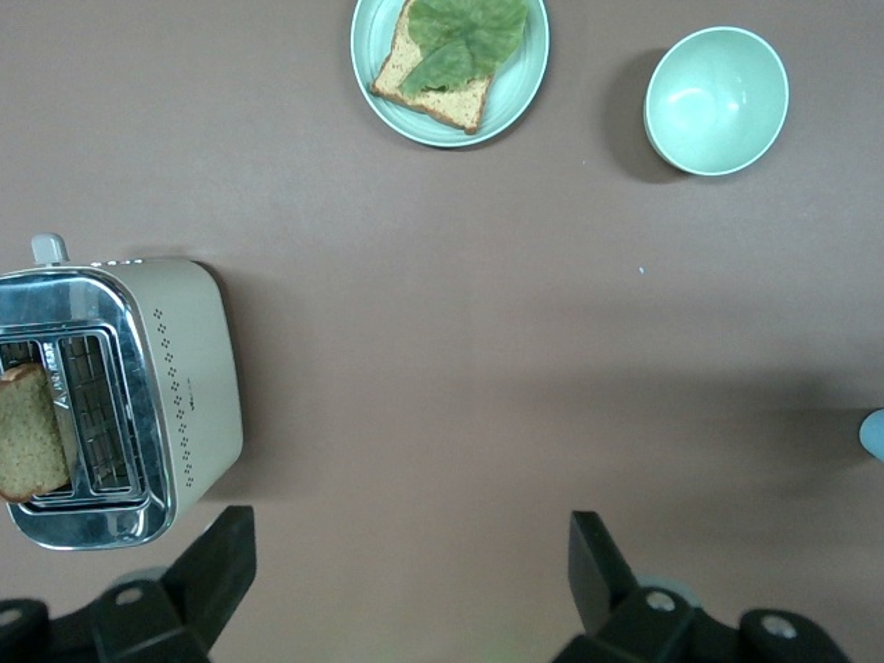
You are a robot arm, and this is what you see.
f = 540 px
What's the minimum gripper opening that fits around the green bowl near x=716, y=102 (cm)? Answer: 13.3
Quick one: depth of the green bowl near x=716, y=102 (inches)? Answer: 21.4
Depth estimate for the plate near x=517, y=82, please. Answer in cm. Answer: 54.6
